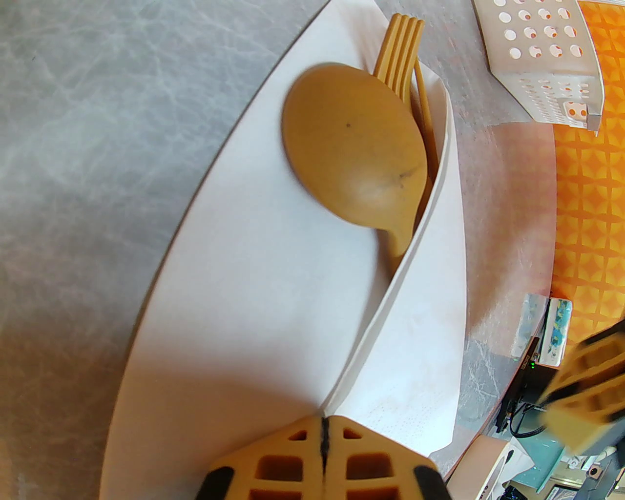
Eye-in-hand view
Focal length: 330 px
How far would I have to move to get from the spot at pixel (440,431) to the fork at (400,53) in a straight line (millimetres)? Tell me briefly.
Estimated: 198 mm.
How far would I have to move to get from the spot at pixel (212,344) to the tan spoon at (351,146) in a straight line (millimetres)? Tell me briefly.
Estimated: 52 mm.
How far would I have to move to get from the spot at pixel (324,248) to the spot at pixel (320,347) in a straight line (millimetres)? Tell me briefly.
Estimated: 27 mm.
